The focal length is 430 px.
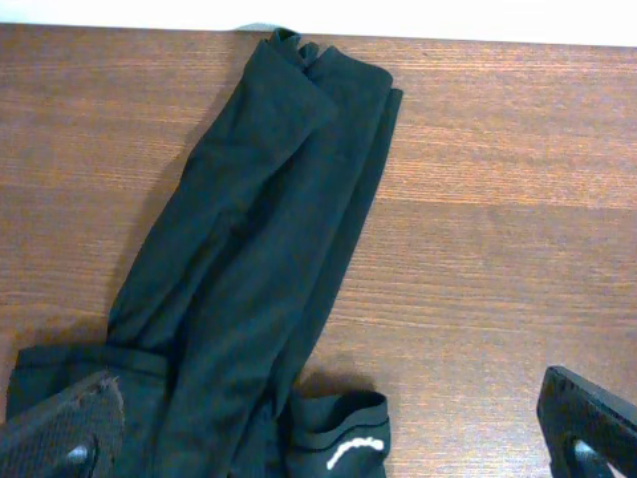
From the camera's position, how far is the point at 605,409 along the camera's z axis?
7.1 centimetres

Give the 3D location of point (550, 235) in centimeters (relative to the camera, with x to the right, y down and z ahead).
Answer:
(19.5, -0.3, 35.4)

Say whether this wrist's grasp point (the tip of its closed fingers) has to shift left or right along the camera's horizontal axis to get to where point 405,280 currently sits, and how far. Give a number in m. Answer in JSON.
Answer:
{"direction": "right", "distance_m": 0.069}

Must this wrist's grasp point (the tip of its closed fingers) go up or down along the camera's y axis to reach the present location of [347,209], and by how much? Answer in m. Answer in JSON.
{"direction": "up", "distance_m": 0.058}

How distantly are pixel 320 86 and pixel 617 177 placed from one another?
26.6cm

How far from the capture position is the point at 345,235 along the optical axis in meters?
0.351

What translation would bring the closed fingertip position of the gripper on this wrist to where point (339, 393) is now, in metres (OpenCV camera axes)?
(0.013, 0.083, 0.230)

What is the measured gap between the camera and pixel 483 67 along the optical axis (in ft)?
1.233

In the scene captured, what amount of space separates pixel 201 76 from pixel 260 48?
7.1cm

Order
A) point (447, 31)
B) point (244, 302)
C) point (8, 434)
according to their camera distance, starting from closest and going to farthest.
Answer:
1. point (8, 434)
2. point (244, 302)
3. point (447, 31)

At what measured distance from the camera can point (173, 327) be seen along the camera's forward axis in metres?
0.338

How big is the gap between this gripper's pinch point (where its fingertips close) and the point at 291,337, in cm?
24.8

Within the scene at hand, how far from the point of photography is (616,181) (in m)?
0.359

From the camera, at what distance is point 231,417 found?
32.0 cm

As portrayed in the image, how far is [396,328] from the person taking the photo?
1.136 feet

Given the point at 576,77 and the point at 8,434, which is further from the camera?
the point at 576,77

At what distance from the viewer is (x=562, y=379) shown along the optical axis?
0.280 ft

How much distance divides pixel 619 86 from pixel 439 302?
0.252m

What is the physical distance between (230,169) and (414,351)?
0.206 metres

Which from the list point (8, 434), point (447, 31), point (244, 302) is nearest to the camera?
point (8, 434)

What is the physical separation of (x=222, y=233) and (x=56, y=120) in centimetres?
18.4

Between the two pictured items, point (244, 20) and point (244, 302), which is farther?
point (244, 20)

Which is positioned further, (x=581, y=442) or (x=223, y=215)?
(x=223, y=215)

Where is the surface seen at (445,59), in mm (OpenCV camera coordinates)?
(113, -160, 378)

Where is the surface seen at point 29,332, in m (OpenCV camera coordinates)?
(-0.233, 0.076, 0.354)

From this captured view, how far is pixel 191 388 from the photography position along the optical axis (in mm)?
320

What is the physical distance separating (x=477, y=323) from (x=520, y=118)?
7.14 inches
